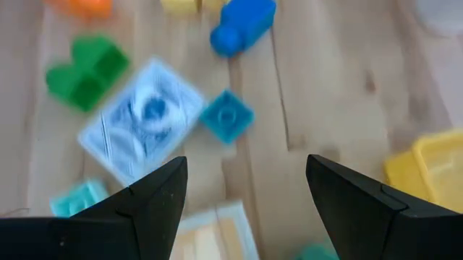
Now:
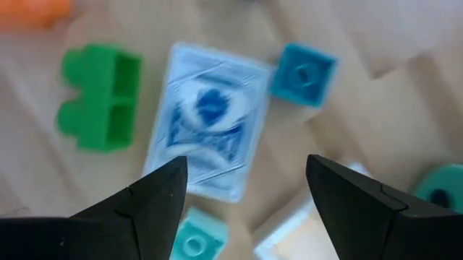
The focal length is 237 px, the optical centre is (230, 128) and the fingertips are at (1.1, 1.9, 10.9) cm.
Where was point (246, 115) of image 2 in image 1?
[173, 127]
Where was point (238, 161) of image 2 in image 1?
[151, 159]
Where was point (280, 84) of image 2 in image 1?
[207, 114]
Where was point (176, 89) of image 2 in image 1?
[137, 87]
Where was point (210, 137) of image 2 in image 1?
[142, 132]
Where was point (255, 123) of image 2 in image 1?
[175, 136]
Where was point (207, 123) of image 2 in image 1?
[144, 121]
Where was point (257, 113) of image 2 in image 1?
[182, 129]
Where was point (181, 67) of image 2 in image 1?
[147, 74]
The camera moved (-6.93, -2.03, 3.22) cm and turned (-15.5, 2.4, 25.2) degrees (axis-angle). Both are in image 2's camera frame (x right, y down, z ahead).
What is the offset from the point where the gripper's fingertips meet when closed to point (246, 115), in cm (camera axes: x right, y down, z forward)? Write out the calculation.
In image 1: (173, 127)
Lens distortion: small
Corrected for the turn = (173, 127) rotated by (15.5, -2.4, -25.2) degrees = (152, 91)
Shift in x = 152 - 246 = -94 px
Pixels from centre = 152 - 230 = -78 px
Depth = (focal length * move right - pixels from centre * move ahead) / shift = (237 * (-6.93) - (-78) * 3.22) / (-94) = (-1642.41 - (-251.16)) / (-94) = -1391.25 / (-94) = 14.8 cm
Right of the camera = (x - centre x) * depth / focal length = (246 - 230) * 14.8 / 237 = 1.0 cm
Down from the camera = (y - centre y) * depth / focal length = (115 - 128) * 14.8 / 237 = -0.8 cm
Offset = (right, down, depth) - fingertips = (1.0, -0.8, 14.8) - (1.1, 1.9, 10.9) = (-0.1, -2.7, 3.9) cm
Would the fingertips close on that exact spot? no
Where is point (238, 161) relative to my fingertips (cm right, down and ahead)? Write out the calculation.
In image 1: (151, 159)
Lens distortion: small
Corrected for the turn = (151, 159) rotated by (15.5, -2.4, -25.2) degrees = (148, 129)
Shift in x = 148 - 238 = -90 px
Pixels from centre = 148 - 230 = -82 px
Depth = (focal length * move right - pixels from centre * move ahead) / shift = (237 * (-6.93) - (-82) * 3.22) / (-90) = (-1642.41 - (-264.04)) / (-90) = -1378.37 / (-90) = 15.3 cm
Right of the camera = (x - centre x) * depth / focal length = (238 - 230) * 15.3 / 237 = 0.5 cm
Down from the camera = (y - centre y) * depth / focal length = (161 - 128) * 15.3 / 237 = 2.1 cm
Offset = (right, down, depth) - fingertips = (0.5, 2.1, 15.3) - (1.1, 1.9, 10.9) = (-0.6, 0.2, 4.4) cm
Would the fingertips close on that exact spot? no
